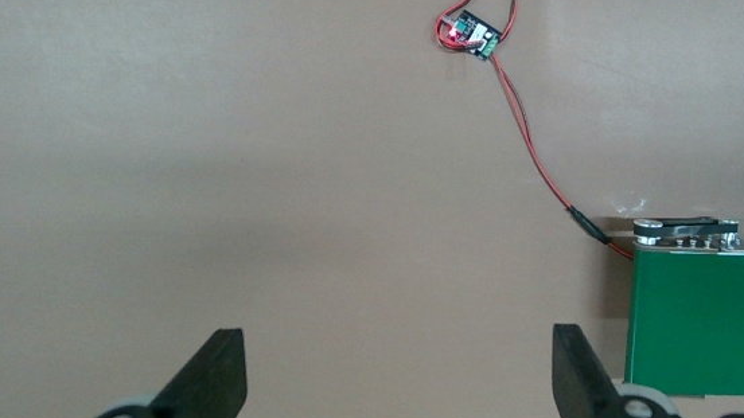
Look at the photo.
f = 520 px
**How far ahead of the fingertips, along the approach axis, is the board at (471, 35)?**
0.403 metres ahead.

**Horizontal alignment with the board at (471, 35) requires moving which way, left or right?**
Pretty sure it's right.

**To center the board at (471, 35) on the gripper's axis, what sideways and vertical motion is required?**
It's 0.049 metres to the right and 0.140 metres up in the gripper's frame.

